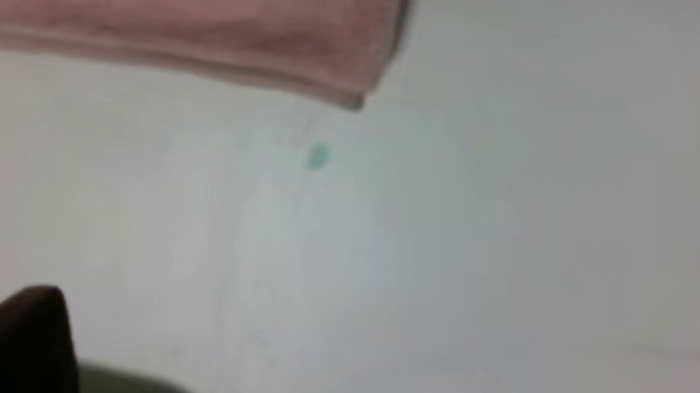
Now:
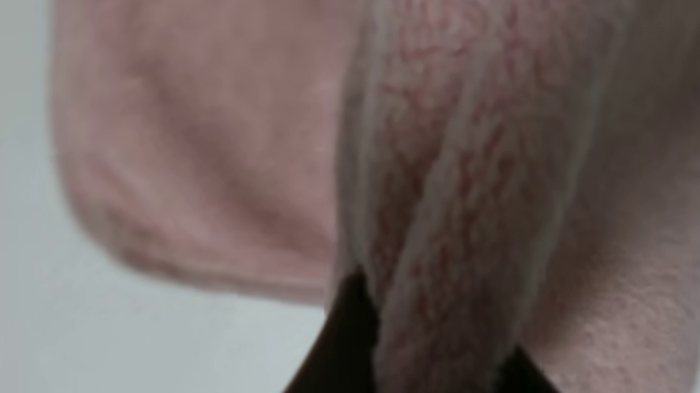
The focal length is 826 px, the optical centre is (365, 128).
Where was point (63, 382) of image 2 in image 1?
out of view
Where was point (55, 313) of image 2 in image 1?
out of view
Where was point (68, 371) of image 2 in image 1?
out of view
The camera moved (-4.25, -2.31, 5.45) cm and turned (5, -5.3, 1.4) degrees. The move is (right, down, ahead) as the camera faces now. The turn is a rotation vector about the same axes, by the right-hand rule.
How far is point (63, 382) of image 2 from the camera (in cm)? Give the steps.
In image 1: out of view, so can't triangulate
Estimated depth ≈ 22.4 cm
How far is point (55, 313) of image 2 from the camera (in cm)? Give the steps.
In image 1: out of view, so can't triangulate
Estimated depth ≈ 22.2 cm
